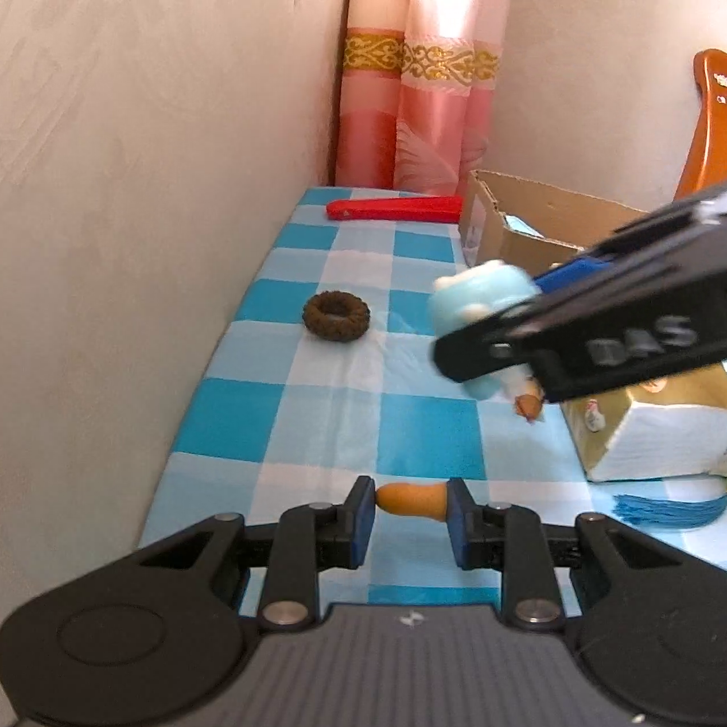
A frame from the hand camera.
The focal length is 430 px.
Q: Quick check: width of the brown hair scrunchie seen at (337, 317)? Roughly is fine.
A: 0.04 m
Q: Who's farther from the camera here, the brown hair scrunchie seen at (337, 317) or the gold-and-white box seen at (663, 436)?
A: the brown hair scrunchie
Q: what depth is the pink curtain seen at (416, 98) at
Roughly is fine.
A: 0.47 m
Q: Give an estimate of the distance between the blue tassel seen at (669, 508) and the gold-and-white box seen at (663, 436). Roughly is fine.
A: 0.05 m
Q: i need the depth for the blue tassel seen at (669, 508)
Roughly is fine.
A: 0.20 m
